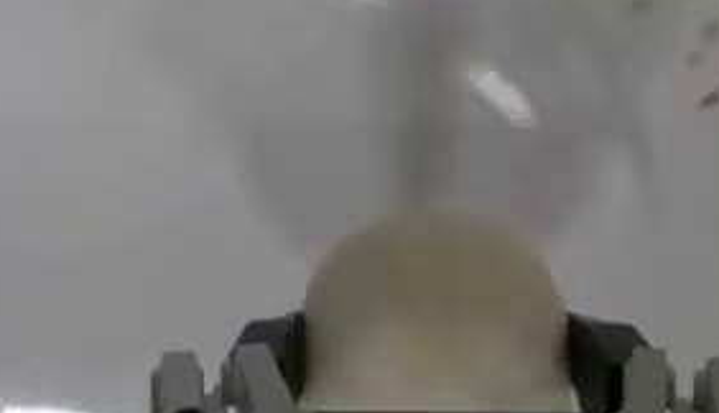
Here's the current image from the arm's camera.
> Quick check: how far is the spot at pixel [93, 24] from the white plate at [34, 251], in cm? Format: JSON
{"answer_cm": 8.7}
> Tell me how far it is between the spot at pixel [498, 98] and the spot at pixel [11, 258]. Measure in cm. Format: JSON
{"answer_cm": 19.2}
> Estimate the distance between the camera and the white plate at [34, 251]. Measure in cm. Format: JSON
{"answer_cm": 31.7}
